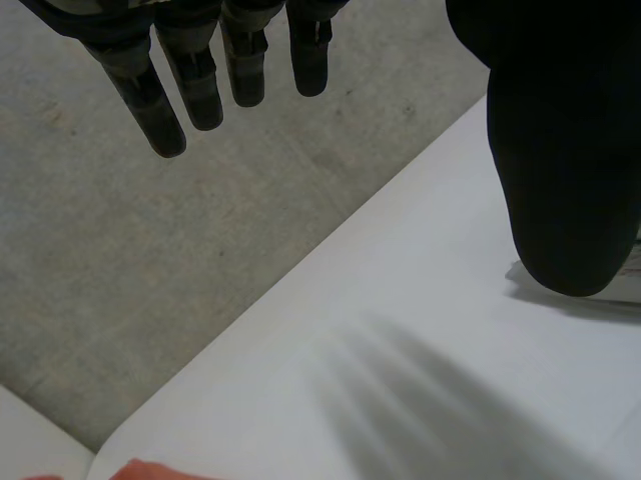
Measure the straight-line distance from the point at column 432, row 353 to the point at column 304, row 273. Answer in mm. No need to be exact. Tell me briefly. Approximately 350 millimeters.
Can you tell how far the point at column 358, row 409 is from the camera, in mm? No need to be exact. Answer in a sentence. The depth is 292 millimeters.
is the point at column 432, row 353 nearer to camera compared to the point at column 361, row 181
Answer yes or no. yes
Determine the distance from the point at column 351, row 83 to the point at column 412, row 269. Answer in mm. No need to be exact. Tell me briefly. Around 415 millimeters, point to point.
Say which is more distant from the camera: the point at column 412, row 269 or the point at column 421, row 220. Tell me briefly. Looks like the point at column 421, row 220.
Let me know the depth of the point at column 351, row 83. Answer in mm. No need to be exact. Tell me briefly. About 679 millimeters.
